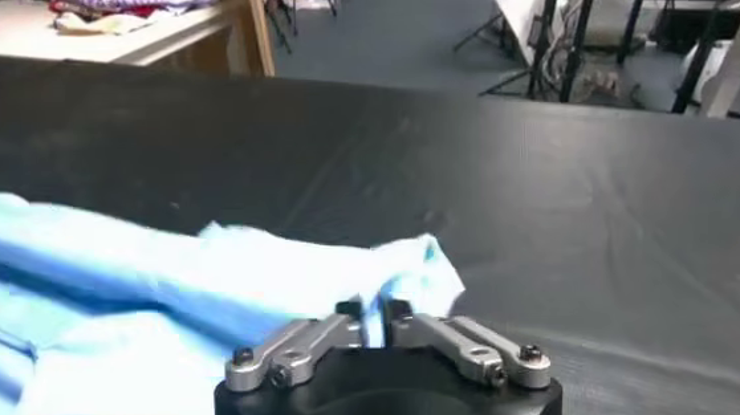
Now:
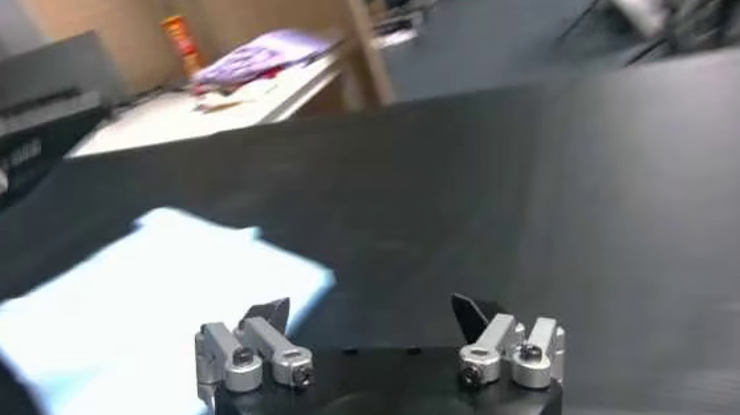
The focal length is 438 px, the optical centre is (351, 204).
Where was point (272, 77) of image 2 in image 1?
[142, 16]
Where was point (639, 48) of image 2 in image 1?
[516, 73]
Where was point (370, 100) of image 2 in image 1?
[253, 64]
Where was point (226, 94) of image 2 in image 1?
[86, 20]
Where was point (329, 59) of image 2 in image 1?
[211, 11]
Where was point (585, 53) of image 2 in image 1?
[474, 66]
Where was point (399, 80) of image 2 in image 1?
[300, 50]
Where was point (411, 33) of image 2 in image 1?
[328, 3]
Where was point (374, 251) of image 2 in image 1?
[163, 209]
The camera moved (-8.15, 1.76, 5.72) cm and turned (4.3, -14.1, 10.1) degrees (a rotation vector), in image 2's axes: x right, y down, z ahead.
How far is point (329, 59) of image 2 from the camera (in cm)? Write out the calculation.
Same point in image 1: (211, 11)
Lens distortion: small
With the camera's turn undone = (211, 11) rotated by (-4.3, 14.1, -10.1) degrees = (299, 74)
Shift in x = 299 - 329 = -30 px
Pixels from centre = 299 - 351 = -52 px
Depth = (focal length * move right - pixels from centre * move ahead) / shift = (438 * (-8.15) - (-52) * 5.72) / (-30) = (-3569.7 - (-297.44)) / (-30) = -3272.26 / (-30) = 109.1 cm
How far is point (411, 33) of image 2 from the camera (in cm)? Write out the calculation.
Same point in image 1: (328, 3)
Lens distortion: small
With the camera's turn undone = (328, 3) rotated by (-4.3, 14.1, -10.1) degrees = (404, 38)
Shift in x = 404 - 411 = -7 px, too small to triangulate
Estimated depth ~ 447.3 cm
